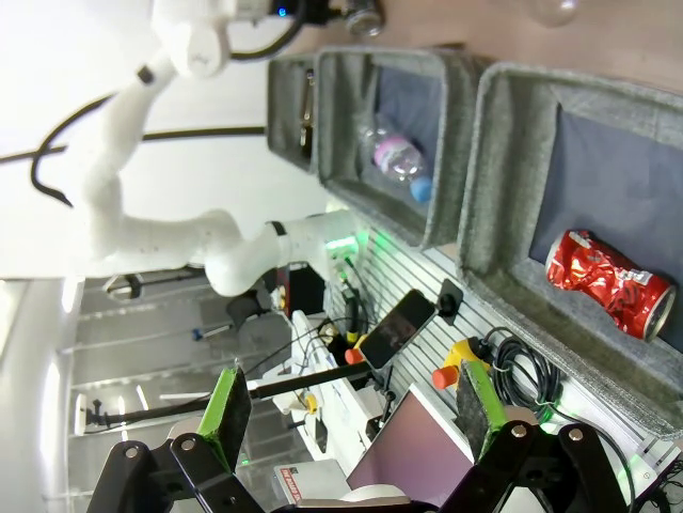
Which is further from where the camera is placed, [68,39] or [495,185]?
[68,39]

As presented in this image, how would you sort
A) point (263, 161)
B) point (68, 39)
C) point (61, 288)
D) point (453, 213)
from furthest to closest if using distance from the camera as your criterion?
point (61, 288) → point (263, 161) → point (68, 39) → point (453, 213)

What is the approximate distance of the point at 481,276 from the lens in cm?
39.2

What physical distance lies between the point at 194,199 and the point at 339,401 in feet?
3.378

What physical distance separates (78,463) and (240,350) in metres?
2.025

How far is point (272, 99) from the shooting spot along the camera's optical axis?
850 millimetres

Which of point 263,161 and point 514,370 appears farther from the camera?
point 263,161

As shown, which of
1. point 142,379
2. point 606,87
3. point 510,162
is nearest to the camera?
point 606,87

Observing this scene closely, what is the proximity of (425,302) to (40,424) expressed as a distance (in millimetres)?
3205

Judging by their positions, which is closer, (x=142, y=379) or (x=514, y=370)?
(x=514, y=370)

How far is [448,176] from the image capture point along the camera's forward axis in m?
0.382

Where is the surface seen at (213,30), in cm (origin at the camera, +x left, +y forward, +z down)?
(17.8, 45.1, -32.4)

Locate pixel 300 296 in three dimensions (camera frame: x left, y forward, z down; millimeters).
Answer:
(226, 2098, 174)

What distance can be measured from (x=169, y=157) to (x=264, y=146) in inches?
14.63

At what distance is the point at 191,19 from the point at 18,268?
1.761 m

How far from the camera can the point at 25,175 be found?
1146 mm

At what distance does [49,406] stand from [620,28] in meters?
3.821

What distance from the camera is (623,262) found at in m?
0.272

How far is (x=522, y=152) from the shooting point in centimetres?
34.6

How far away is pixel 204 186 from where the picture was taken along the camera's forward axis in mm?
1505

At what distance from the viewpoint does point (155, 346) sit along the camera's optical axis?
3.613 metres

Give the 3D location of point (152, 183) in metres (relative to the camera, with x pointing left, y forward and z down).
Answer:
(0.752, 1.391, -0.321)

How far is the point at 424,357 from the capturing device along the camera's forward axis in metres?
0.825
